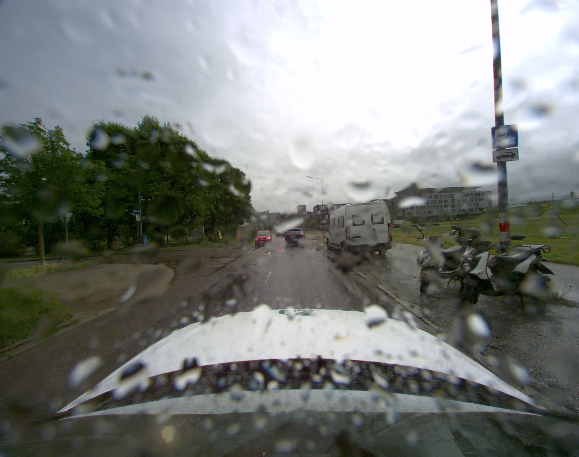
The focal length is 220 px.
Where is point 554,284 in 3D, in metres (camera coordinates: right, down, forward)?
(5.27, 1.15, 4.38)

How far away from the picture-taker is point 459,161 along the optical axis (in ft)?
14.7

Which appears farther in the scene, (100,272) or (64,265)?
(64,265)

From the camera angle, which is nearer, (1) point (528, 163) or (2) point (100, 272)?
(1) point (528, 163)

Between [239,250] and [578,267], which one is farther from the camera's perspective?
[239,250]

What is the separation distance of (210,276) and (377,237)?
6989 millimetres

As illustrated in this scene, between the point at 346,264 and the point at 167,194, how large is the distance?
833 inches

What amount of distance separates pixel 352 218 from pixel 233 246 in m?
16.4

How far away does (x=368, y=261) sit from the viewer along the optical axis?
909 centimetres

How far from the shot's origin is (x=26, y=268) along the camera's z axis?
380 inches

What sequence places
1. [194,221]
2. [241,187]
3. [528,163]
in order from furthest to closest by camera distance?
1. [194,221]
2. [241,187]
3. [528,163]

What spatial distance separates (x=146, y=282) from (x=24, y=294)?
3.74 metres

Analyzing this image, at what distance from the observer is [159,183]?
81.3 feet

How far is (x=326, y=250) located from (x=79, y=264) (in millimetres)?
13886

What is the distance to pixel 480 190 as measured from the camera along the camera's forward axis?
14.0 ft

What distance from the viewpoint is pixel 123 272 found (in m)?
9.14

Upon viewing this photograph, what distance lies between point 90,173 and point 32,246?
106ft

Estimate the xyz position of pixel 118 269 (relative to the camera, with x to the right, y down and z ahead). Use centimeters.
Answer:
(-833, 199, 1033)

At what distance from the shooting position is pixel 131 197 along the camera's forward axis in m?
20.6

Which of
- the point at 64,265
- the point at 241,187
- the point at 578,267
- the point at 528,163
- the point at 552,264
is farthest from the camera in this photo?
the point at 241,187

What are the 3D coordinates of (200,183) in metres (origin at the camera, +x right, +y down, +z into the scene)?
(-12.22, -5.76, 28.59)

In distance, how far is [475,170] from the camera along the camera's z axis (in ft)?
14.1

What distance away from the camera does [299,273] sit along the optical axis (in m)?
7.18
